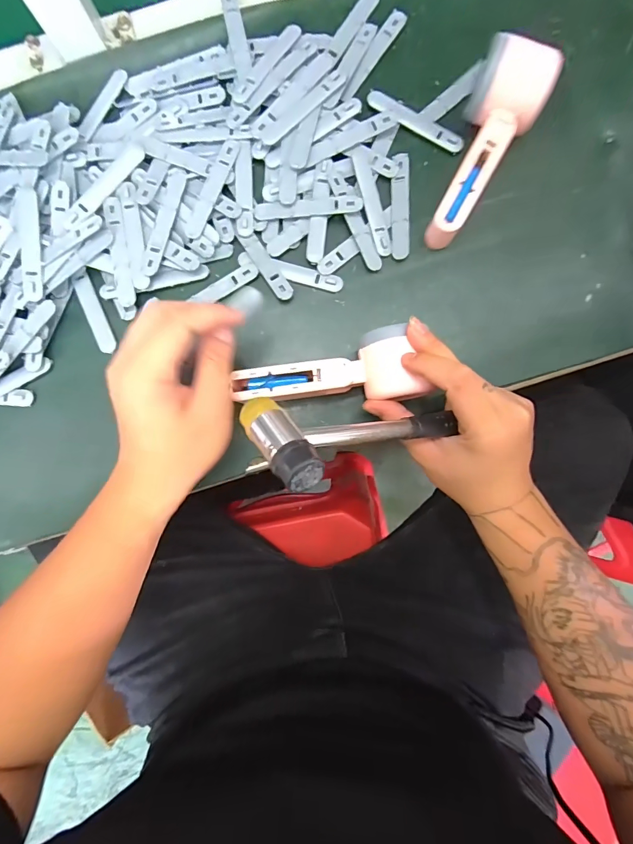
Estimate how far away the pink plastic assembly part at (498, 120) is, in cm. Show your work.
Endpoints: (533, 39), (438, 250)
Actual span ≈ 19.3 cm
Apparent span = √((533 - 438)² + (250 - 39)²) = 231 px
Focal length ≈ 400 px
Distance = focal length × actual span / apparent span = 400 × 19.3 / 231 = 33.4 cm
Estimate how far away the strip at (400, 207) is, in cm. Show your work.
Endpoints: (400, 154), (400, 261)
Actual span ≈ 9.6 cm
Apparent span = 261 - 154 = 107 px
Distance = focal length × actual span / apparent span = 400 × 9.6 / 107 = 35.9 cm
